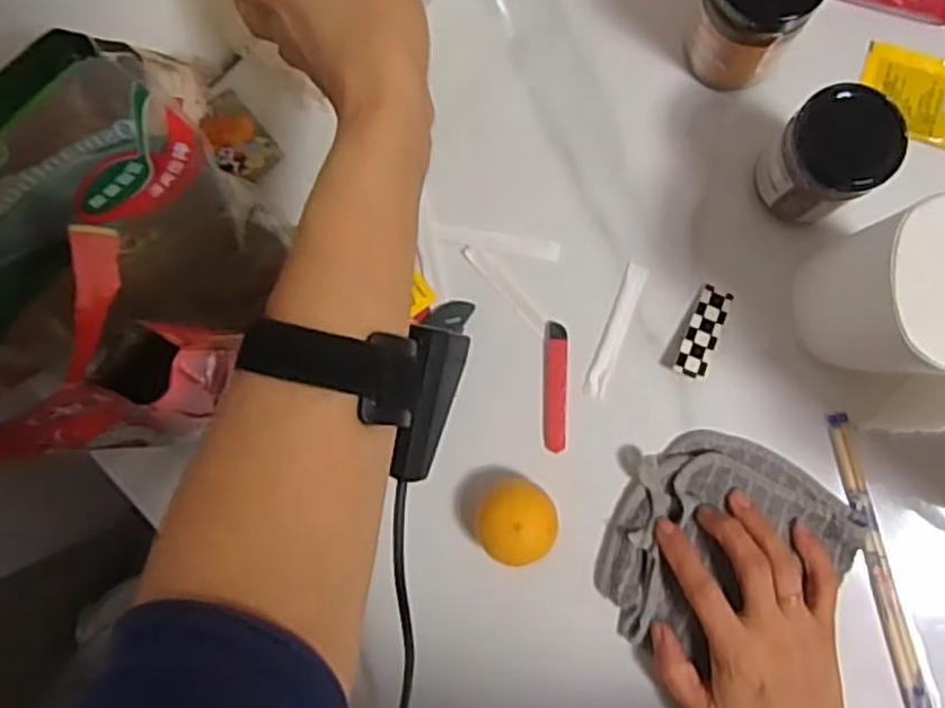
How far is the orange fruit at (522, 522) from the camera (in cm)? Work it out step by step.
Opposite edges: (516, 476), (516, 568)
Physical span across the line of sight ≈ 5.5 cm
Span in the image = 568 - 476 = 92 px
Focal length ≈ 770 px
Depth = focal length * physical span / span in the image = 770 * 5.5 / 92 = 46.0 cm
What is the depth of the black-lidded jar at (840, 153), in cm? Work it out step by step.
Opposite edges: (887, 99), (772, 215)
Physical span across the line of sight ≈ 9.7 cm
Span in the image = sqrt((887 - 772)^2 + (215 - 99)^2) = 163 px
Depth = focal length * physical span / span in the image = 770 * 9.7 / 163 = 45.8 cm
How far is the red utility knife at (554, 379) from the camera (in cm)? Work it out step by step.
Opposite edges: (556, 322), (555, 453)
Physical span across the line of sight ≈ 8.3 cm
Span in the image = sqrt((556 - 555)^2 + (453 - 322)^2) = 131 px
Depth = focal length * physical span / span in the image = 770 * 8.3 / 131 = 48.8 cm
